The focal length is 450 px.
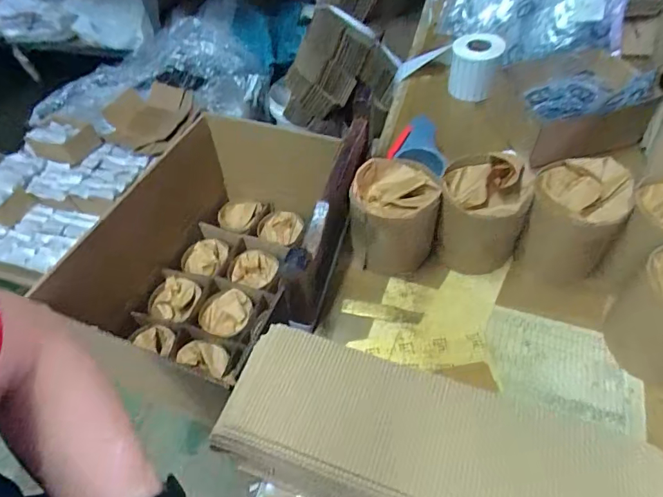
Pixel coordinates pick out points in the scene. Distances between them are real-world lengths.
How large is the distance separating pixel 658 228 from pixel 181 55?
5.729ft

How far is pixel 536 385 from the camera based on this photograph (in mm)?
488

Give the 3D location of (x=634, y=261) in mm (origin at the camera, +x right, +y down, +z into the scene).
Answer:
(353, 15, 521)

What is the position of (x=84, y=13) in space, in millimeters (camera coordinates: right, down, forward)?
(-1180, -1121, 2142)

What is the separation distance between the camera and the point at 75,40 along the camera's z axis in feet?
7.354

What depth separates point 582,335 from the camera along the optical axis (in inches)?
20.51

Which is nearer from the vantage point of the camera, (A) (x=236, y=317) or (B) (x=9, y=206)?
(A) (x=236, y=317)

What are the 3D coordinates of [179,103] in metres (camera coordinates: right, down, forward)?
(-0.597, -0.569, 1.766)

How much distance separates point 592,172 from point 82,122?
1.810 m

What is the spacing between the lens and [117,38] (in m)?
2.109

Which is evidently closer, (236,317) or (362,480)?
(362,480)

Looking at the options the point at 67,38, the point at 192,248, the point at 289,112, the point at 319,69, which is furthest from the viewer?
the point at 67,38

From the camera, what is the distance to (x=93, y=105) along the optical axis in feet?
5.991

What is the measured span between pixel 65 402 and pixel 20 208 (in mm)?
1700

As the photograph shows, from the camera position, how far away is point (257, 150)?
1.002 metres

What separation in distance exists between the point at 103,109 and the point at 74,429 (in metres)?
1.920

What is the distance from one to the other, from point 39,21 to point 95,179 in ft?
4.089

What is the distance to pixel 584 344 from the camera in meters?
0.514

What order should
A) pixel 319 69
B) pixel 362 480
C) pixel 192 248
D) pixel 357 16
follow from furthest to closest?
1. pixel 319 69
2. pixel 357 16
3. pixel 192 248
4. pixel 362 480

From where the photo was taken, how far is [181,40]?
1.708 meters

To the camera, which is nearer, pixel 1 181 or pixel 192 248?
pixel 192 248

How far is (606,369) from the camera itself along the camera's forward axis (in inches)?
19.46

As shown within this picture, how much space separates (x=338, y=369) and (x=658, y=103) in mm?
612
